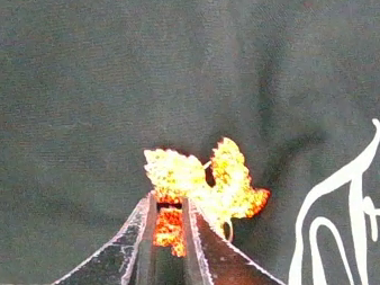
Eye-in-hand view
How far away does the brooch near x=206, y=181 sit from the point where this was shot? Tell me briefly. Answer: 6.1in.
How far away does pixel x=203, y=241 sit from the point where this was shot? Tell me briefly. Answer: 4.1in.
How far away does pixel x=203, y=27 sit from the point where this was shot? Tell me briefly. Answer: 6.1in.
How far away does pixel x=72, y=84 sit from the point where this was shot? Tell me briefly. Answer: 6.1in.
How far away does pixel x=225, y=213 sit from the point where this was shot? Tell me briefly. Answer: 6.1in.
